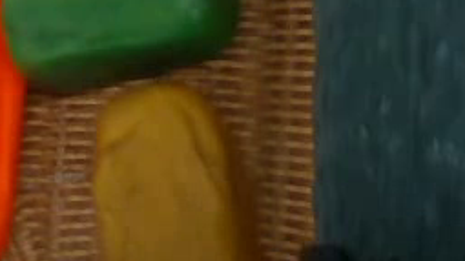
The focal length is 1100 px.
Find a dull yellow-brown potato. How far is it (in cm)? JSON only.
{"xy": [172, 205], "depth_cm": 35.8}
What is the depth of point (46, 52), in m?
0.379
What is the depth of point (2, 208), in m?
0.392
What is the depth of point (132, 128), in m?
0.367
